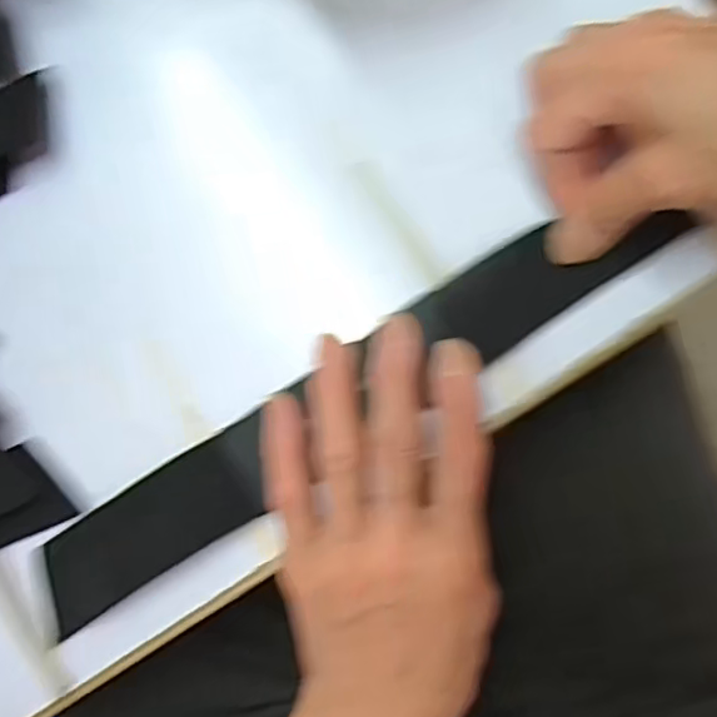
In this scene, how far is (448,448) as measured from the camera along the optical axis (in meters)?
0.276

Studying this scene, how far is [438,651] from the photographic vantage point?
266 mm

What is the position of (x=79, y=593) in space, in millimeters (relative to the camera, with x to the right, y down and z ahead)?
(-116, 98, 303)

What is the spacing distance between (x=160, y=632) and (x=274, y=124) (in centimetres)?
22.1

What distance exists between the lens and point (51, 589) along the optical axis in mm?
304

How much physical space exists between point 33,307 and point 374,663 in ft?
0.667

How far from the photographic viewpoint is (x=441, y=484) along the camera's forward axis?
0.273m

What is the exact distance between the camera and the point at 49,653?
0.989 feet

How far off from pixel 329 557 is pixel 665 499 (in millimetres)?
196

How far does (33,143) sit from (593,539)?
337 mm

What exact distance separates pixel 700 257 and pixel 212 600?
0.790 feet

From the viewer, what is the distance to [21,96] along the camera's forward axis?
325mm

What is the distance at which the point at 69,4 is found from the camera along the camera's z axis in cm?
33.1

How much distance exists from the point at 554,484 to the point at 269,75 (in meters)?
0.251

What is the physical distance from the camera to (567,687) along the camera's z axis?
1.187 ft

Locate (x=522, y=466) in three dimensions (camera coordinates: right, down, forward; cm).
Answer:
(8.8, 5.8, 38.9)

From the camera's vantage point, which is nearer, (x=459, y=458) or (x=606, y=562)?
(x=459, y=458)

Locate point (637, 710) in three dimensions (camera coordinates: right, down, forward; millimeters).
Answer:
(135, 171, 354)

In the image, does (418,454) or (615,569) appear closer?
(418,454)

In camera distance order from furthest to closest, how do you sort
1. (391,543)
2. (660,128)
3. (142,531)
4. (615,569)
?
(615,569)
(142,531)
(391,543)
(660,128)

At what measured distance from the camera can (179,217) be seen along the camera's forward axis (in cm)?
31.5

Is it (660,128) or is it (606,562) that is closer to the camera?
(660,128)

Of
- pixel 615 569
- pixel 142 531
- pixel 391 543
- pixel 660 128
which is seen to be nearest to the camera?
pixel 660 128
